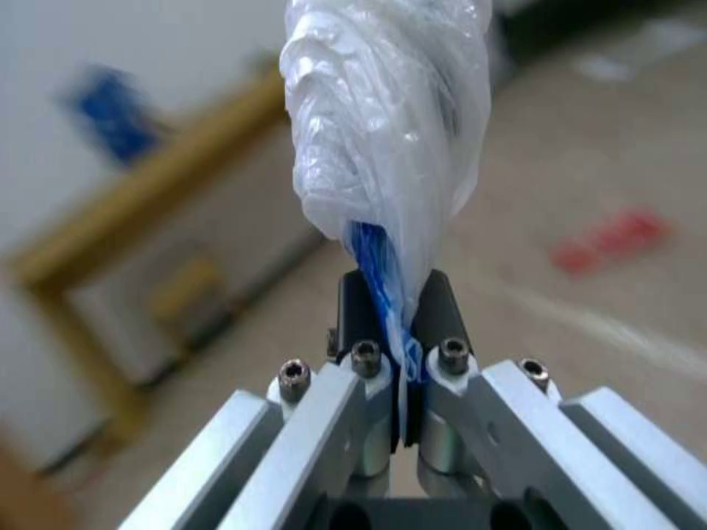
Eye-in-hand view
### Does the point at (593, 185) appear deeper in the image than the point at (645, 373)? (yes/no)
Yes

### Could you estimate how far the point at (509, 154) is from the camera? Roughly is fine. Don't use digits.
Seventy-six centimetres

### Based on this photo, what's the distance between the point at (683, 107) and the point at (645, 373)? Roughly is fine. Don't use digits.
Forty-two centimetres

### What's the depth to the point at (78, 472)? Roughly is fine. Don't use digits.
Ninety-two centimetres

